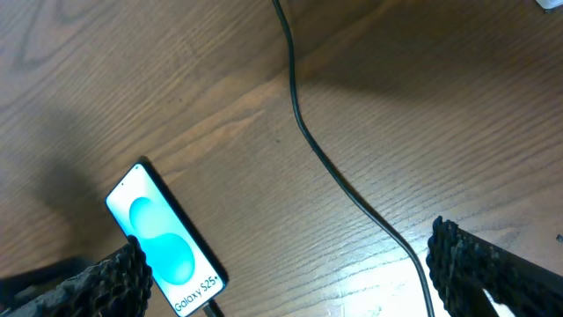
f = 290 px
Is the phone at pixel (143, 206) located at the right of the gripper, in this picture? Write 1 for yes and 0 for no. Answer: 0
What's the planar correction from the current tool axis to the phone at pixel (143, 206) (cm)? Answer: 14.3 left, then 10.0 down
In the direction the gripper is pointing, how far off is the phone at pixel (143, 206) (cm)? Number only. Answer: 17.7
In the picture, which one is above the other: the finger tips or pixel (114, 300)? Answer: the finger tips
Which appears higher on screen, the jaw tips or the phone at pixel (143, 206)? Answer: the phone at pixel (143, 206)
